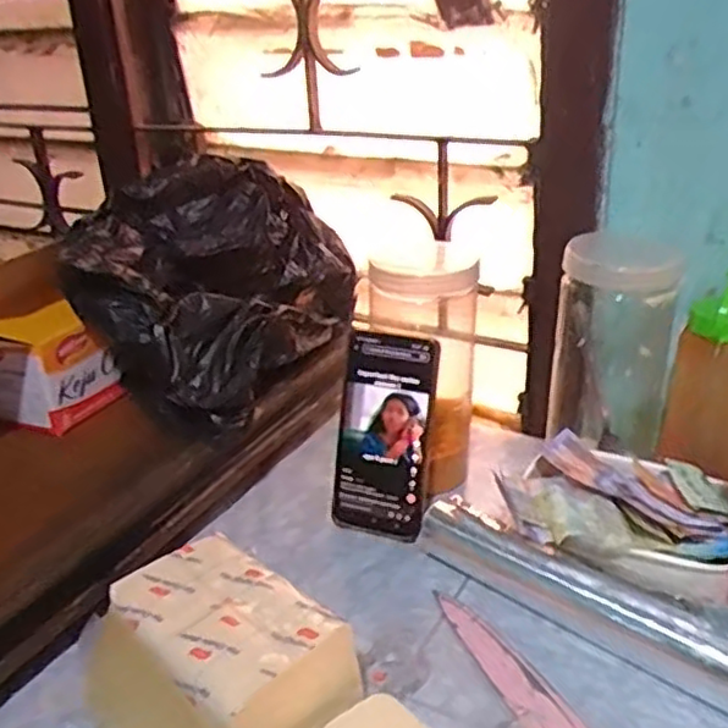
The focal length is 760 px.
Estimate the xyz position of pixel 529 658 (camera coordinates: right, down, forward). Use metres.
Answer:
(0.113, 0.201, 0.519)

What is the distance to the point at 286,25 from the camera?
0.81m

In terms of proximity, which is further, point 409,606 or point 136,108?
point 136,108

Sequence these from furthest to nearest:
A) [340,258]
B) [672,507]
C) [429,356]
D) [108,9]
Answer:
[108,9] → [340,258] → [429,356] → [672,507]

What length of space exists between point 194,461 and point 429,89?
0.46 m

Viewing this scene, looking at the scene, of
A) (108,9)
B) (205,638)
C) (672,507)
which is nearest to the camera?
(205,638)

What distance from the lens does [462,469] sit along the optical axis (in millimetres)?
692

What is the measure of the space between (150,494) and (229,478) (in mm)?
121

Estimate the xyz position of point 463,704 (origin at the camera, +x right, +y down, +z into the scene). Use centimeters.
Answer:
(6.3, 21.6, 48.3)

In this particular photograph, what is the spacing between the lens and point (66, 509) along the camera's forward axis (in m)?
0.52

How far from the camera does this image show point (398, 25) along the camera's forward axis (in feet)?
2.50

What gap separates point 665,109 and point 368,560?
428 millimetres

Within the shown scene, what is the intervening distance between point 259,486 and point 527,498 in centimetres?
25.9

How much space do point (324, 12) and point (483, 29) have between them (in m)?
0.18

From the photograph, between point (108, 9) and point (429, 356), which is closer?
point (429, 356)

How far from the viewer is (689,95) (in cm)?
59.1

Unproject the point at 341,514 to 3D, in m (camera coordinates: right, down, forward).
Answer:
(-0.019, 0.127, 0.641)

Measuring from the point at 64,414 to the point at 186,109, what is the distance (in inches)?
19.67

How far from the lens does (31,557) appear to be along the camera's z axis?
0.49 metres

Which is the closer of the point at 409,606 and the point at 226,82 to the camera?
the point at 409,606

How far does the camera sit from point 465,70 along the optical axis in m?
0.76

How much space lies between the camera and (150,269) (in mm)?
656

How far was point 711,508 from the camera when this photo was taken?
0.55 metres
